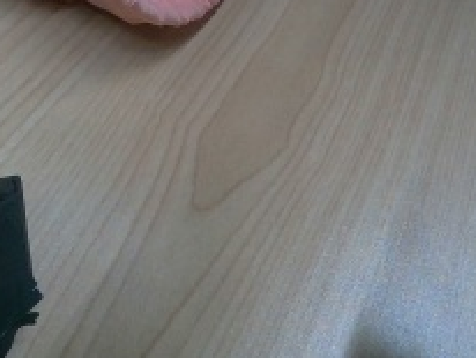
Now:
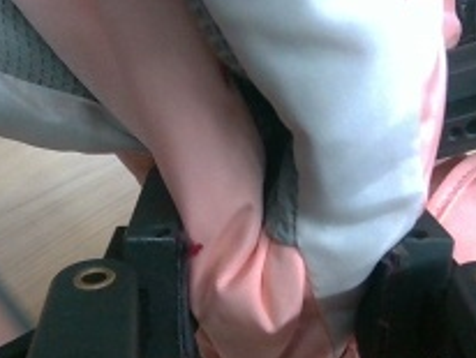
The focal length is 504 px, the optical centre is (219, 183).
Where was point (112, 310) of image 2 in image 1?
on the gripper
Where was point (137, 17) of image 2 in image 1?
out of view
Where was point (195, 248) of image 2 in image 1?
moved
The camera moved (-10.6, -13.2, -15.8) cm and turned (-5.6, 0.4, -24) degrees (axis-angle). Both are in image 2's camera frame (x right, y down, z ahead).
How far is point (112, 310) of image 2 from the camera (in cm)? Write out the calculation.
Match in image 1: it moves with the camera, so can't triangulate
Depth ≈ 6.6 cm
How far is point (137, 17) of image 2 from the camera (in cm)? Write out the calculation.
Match in image 1: out of view, so can't triangulate
Depth ≈ 7.2 cm
